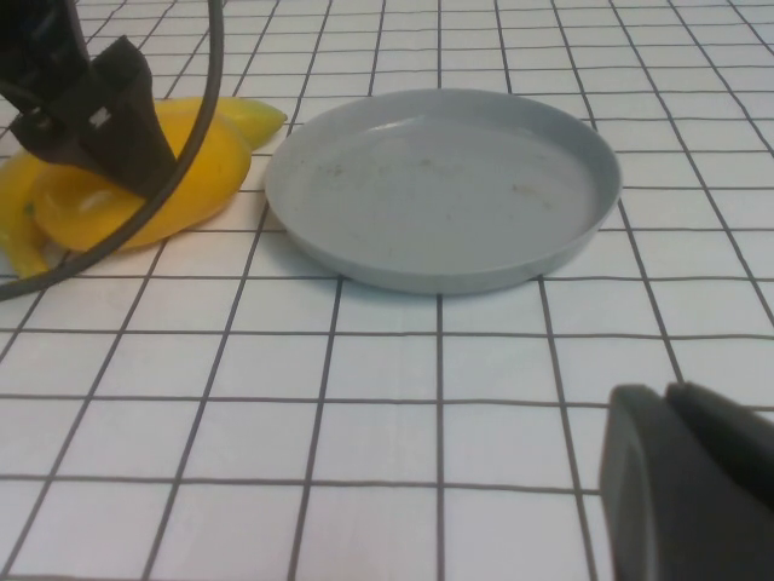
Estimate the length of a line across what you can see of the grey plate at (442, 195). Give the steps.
Actual span ≈ 18.9 cm
Edge pixels: (265, 191), (619, 191)
Span in the image = 619 - 265 = 354 px
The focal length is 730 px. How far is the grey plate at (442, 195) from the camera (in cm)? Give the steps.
Distance = focal length * actual span / span in the image = 730 * 18.9 / 354 = 39.0 cm
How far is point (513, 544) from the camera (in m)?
0.251
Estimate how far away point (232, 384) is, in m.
0.316
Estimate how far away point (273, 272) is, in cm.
37.4
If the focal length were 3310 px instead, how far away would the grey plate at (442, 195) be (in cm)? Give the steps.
Distance = focal length * actual span / span in the image = 3310 * 18.9 / 354 = 176.7 cm
